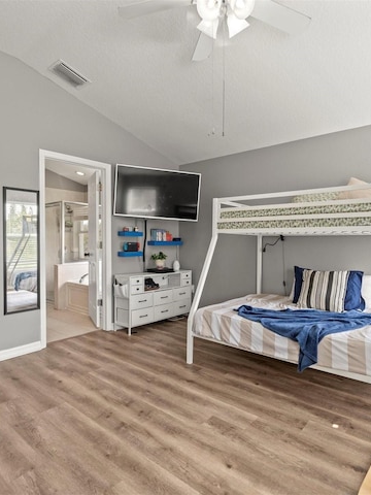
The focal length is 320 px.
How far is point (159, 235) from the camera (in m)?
4.875
